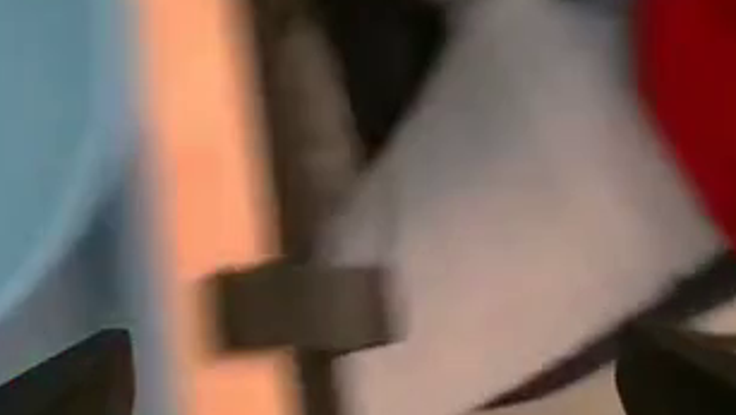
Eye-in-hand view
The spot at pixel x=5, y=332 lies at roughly 18.8 cm from the camera.
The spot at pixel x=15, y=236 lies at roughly 16.7 cm from the camera.
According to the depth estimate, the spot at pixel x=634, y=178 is 54.6 cm from the camera.
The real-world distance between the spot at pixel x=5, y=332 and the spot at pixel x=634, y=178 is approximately 45.2 cm.
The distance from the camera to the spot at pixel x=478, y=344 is 46.0 cm.
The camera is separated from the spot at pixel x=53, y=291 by 19.7 cm.
